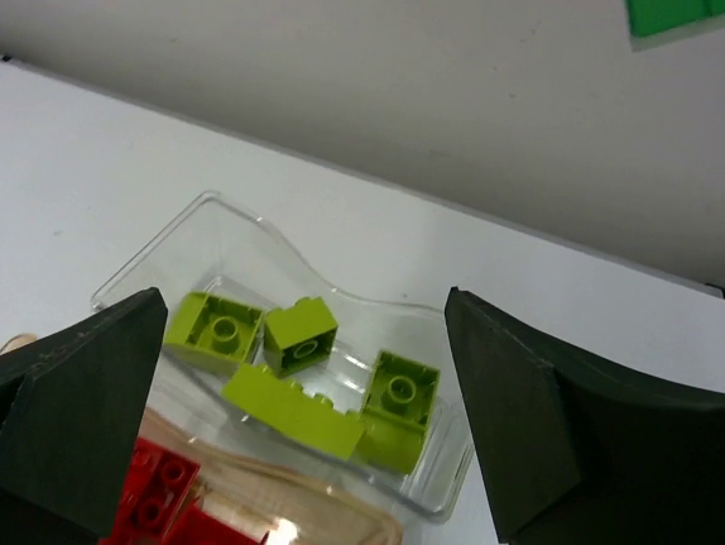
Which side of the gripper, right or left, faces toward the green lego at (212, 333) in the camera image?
left
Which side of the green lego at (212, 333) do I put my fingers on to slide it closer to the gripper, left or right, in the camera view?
left
